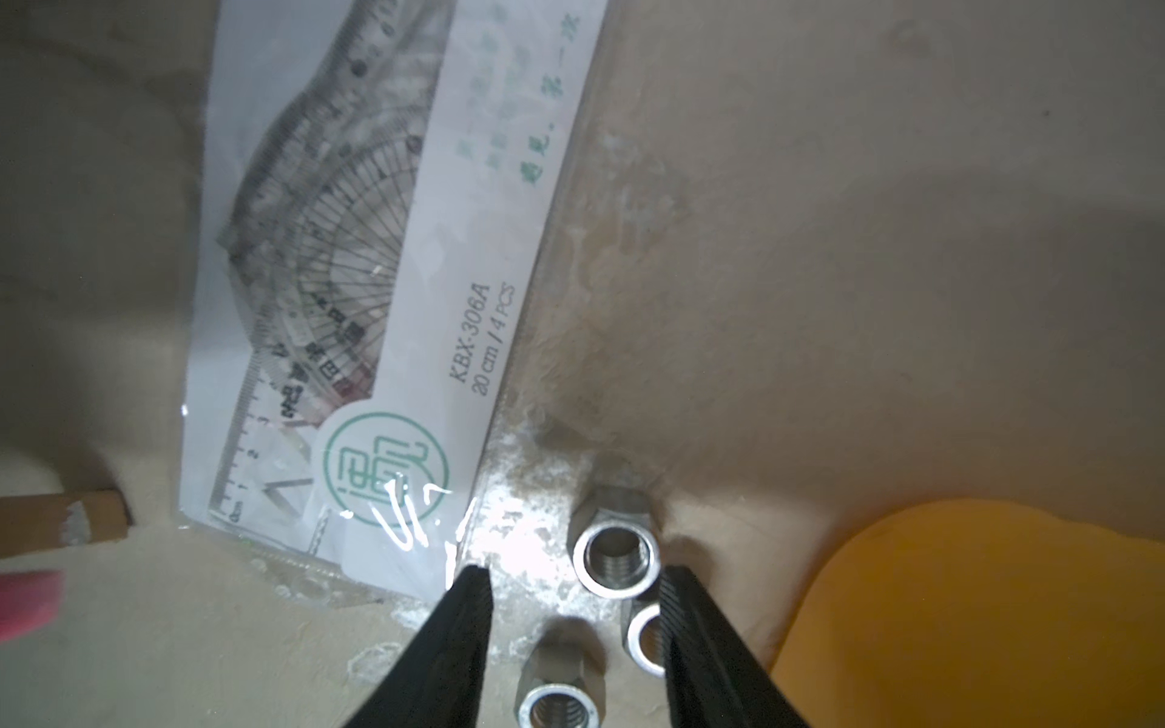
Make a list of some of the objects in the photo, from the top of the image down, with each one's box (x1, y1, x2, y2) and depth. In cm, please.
plastic ruler set packet: [179, 0, 607, 600]; 9.4 cm
silver metal hex nut: [568, 486, 661, 599]; 11.7 cm
silver metal hex nut: [622, 598, 665, 678]; 11.2 cm
silver metal hex nut: [515, 644, 605, 728]; 12.1 cm

